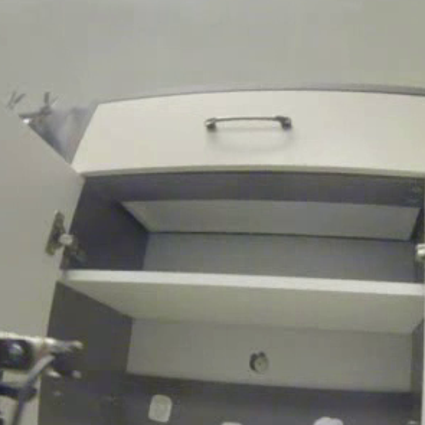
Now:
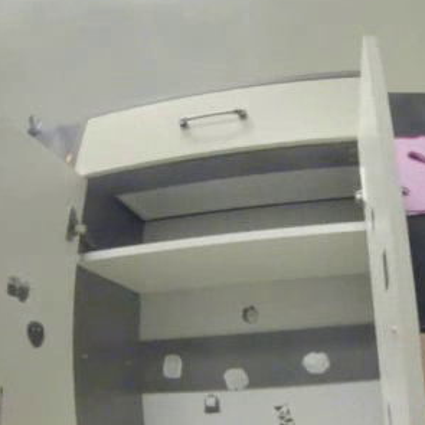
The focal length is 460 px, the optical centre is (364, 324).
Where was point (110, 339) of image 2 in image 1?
[90, 367]
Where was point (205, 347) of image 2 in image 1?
[201, 393]
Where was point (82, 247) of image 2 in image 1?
[67, 261]
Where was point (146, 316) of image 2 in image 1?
[136, 345]
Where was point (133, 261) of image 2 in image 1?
[130, 287]
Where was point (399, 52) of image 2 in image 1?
out of view
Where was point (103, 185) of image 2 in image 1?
[104, 186]
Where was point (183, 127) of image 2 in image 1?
[211, 129]
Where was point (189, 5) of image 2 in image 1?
out of view
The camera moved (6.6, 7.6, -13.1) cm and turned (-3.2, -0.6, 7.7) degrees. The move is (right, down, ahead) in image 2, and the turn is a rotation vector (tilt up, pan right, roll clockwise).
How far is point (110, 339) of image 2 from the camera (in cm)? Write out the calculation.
In image 1: (90, 367)
Lens distortion: too large to triangulate
Estimated depth: about 75.3 cm
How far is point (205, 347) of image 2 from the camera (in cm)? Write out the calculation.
In image 1: (201, 393)
Lens distortion: too large to triangulate
Estimated depth: about 89.8 cm
